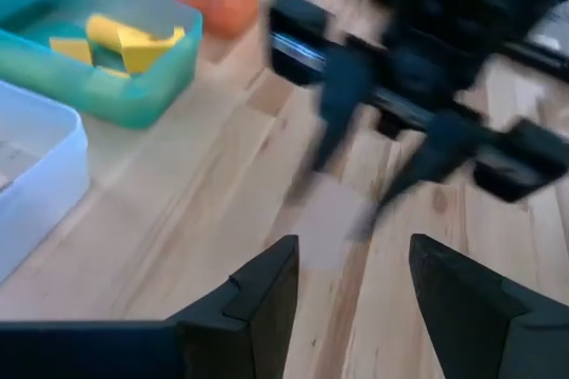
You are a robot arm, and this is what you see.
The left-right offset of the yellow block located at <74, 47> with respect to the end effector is 25.4 cm to the left.
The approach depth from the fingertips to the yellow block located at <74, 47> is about 25.3 cm.
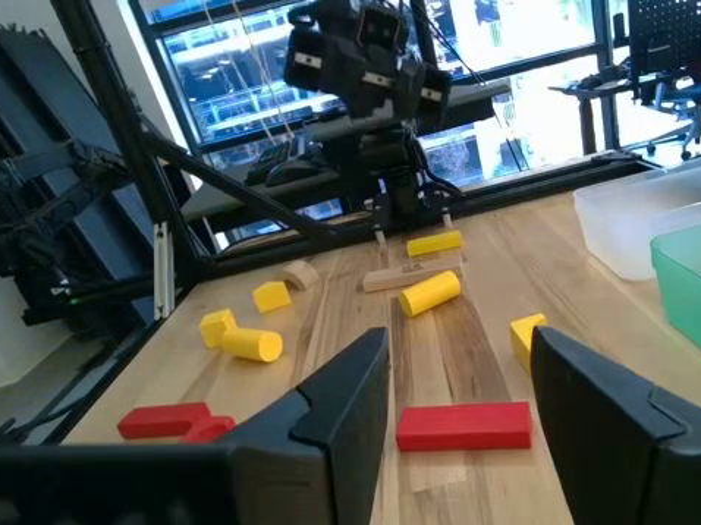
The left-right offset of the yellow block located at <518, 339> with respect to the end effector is 6.4 cm to the right.
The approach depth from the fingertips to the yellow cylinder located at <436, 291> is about 36.0 cm.
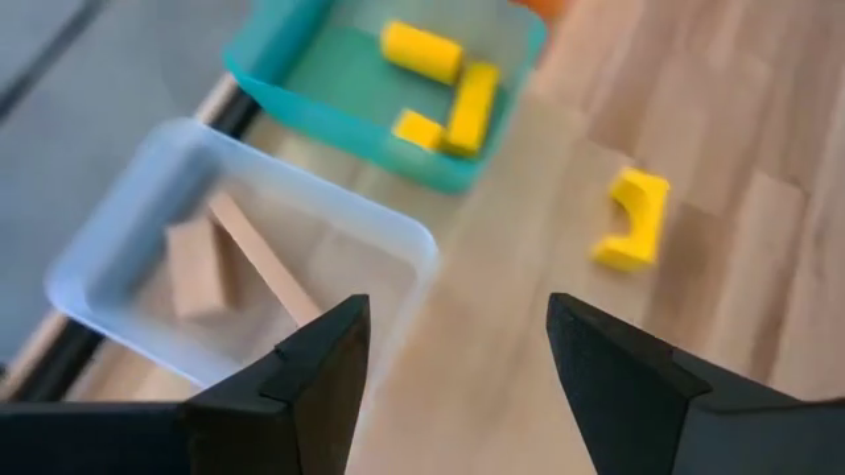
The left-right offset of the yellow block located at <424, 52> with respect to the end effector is 1.2 cm to the left.
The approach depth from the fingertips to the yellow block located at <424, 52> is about 25.0 cm.
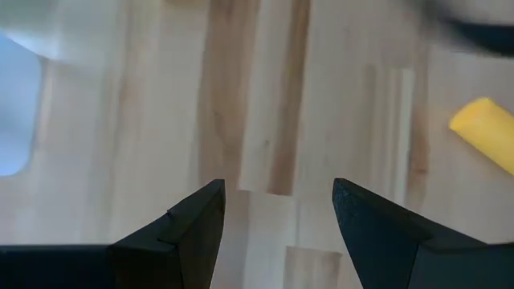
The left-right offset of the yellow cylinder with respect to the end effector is 14.5 cm to the right.
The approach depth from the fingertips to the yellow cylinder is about 7.7 cm.
